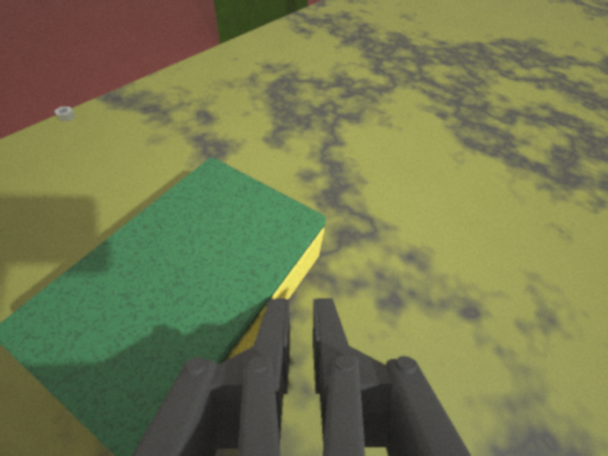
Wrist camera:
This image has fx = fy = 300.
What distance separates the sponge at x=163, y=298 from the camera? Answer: 108 mm
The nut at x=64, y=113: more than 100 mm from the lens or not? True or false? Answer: True
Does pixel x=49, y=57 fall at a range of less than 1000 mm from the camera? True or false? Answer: False
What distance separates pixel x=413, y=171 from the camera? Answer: 204 mm
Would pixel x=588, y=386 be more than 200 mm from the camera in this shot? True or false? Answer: False
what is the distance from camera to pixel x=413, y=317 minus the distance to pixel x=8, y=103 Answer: -1295 mm
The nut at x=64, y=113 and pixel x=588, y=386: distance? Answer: 332 mm
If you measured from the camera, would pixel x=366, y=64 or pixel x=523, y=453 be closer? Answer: Pixel x=523, y=453
